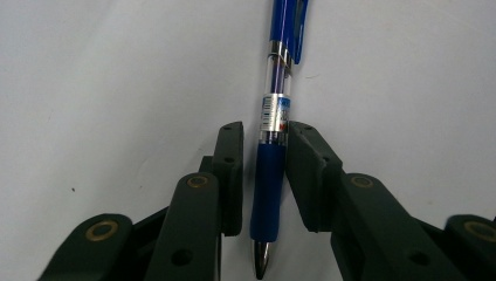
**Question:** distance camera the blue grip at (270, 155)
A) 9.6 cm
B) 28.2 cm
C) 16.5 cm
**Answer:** A

